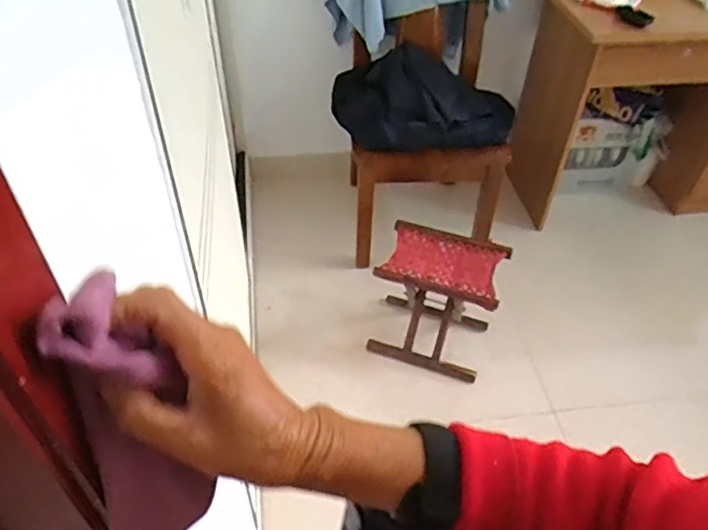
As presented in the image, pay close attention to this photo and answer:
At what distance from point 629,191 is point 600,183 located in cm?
12.6

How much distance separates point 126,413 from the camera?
0.932 feet

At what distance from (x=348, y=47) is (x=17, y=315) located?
70.06 inches

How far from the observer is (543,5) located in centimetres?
184.6

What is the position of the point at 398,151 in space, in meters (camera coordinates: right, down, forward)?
(0.127, -0.322, 1.693)

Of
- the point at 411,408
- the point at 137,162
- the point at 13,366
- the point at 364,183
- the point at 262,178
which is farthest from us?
the point at 262,178

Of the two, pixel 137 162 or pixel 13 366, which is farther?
pixel 137 162

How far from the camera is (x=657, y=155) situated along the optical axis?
2221 millimetres

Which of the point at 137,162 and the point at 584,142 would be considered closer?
the point at 137,162

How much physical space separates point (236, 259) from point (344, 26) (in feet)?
2.73

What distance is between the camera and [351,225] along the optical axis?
2083mm

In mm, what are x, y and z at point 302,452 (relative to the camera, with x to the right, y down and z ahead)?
(-27, 99, 315)

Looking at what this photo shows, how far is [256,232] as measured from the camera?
2.17m

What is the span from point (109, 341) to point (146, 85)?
319mm

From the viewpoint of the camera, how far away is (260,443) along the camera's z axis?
30.1 centimetres

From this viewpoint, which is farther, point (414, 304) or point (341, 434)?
point (414, 304)

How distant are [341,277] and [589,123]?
3.394 feet

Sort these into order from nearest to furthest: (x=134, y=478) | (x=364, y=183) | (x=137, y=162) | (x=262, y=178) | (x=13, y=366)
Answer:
(x=13, y=366), (x=134, y=478), (x=137, y=162), (x=364, y=183), (x=262, y=178)

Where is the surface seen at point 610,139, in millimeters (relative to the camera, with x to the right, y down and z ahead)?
(925, -453, 2146)

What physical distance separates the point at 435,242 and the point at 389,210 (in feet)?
0.90

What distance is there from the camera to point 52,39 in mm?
477

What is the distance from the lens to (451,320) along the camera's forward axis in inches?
70.39

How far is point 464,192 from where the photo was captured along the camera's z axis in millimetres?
1787
